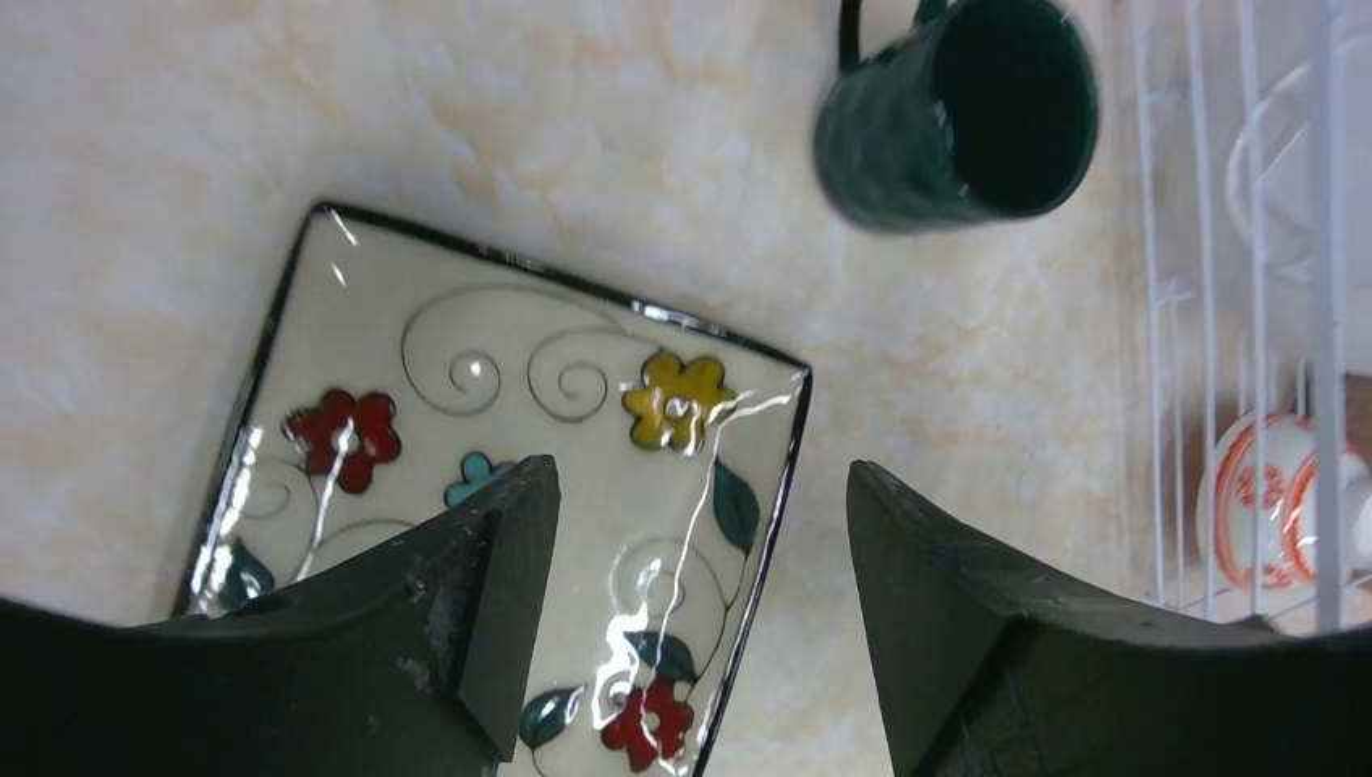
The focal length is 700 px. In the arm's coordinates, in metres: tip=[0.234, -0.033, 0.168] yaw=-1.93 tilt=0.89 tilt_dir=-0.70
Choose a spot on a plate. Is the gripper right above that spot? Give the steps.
Plate: at (450, 363)
Going straight down, the gripper lands at: (558, 420)
Offset right in the image: about -0.042 m
Offset up in the image: about 0.024 m
Image right, in the arm's axes = (cos(yaw), sin(yaw)) = (cos(-1.93), sin(-1.93)) = (-0.352, -0.936)
Image up, in the arm's axes = (-sin(yaw), cos(yaw)) = (0.936, -0.352)
Move = offset right * image right + offset up * image up = -0.042 * (-0.352, -0.936) + 0.024 * (0.936, -0.352) = (0.037, 0.031) m
New position = tip + move = (0.234, -0.033) + (0.037, 0.031) = (0.271, -0.002) m
Length of the move = sqrt(0.037^2 + 0.031^2) = 0.048 m
Lined up (within 0.02 m)? 0.048 >= 0.02, so no
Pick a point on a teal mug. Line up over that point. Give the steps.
Teal mug: at (960, 117)
Going straight down, the gripper lands at: (558, 420)
Offset right in the image: about 0.190 m
Offset up in the image: about 0.142 m
Image right, in the arm's axes = (cos(yaw), sin(yaw)) = (cos(-1.93), sin(-1.93)) = (-0.352, -0.936)
Image up, in the arm's axes = (-sin(yaw), cos(yaw)) = (0.936, -0.352)
Move = offset right * image right + offset up * image up = 0.190 * (-0.352, -0.936) + 0.142 * (0.936, -0.352) = (0.066, -0.228) m
New position = tip + move = (0.234, -0.033) + (0.066, -0.228) = (0.300, -0.261) m
Length of the move = sqrt(0.066^2 + (-0.228)^2) = 0.237 m
Lined up to begin with (within 0.02 m)? 0.237 >= 0.02, so no
